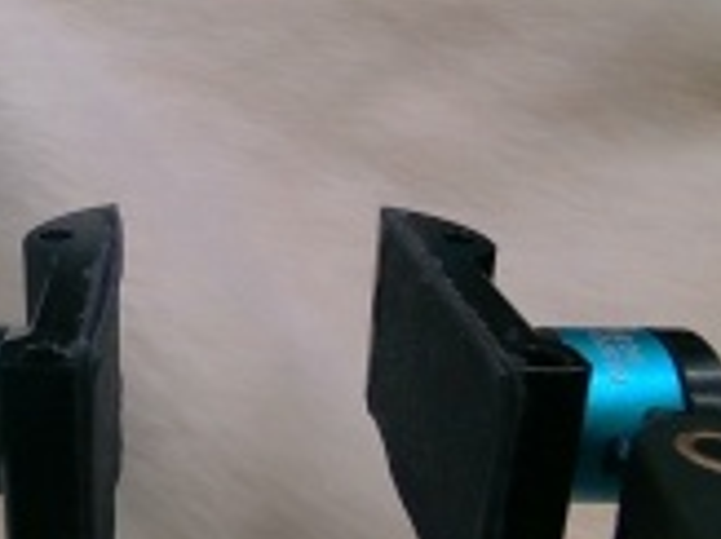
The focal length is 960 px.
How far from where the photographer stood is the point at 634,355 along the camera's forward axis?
8.6 cm

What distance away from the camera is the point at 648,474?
0.075 meters

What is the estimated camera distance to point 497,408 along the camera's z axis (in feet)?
0.261

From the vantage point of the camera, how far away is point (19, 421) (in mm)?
73

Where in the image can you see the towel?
(369, 90)
